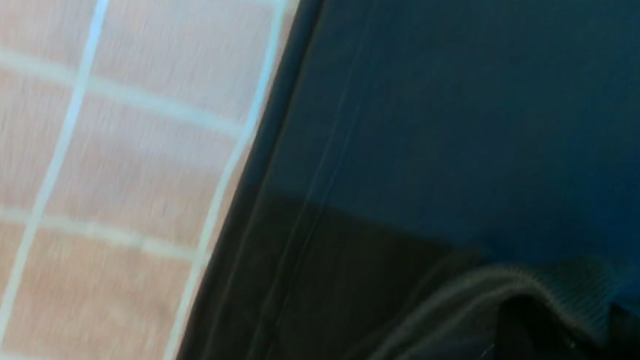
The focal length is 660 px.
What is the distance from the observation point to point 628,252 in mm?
257

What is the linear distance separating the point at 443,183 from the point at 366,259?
36 millimetres

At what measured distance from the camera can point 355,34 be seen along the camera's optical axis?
7.96 inches

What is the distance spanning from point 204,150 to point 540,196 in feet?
0.397

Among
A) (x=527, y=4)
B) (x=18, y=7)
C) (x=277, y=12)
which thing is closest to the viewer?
(x=18, y=7)

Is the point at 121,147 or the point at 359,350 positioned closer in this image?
the point at 121,147

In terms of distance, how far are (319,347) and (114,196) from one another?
0.267 ft

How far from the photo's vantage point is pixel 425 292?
0.226m

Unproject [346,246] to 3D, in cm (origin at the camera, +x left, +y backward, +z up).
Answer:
(-0.9, -21.3, -2.2)

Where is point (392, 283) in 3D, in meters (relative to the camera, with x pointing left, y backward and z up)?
(-0.024, -0.221, -0.035)

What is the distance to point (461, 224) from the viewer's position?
0.227 meters

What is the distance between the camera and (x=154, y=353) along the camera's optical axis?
0.196m

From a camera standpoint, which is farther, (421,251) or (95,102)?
(421,251)

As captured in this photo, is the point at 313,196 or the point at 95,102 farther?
the point at 313,196

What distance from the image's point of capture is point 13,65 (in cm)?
17.1

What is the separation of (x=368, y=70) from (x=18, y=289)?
0.119 m

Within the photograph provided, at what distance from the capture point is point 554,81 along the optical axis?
231mm

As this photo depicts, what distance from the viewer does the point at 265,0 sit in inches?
7.57

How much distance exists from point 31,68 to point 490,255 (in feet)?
0.518

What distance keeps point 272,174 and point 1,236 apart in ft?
0.251

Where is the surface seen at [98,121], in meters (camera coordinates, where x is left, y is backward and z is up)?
(0.061, -0.181, 0.016)

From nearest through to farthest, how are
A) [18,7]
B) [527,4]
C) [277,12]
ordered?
[18,7]
[277,12]
[527,4]

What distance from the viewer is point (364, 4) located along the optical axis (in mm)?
202
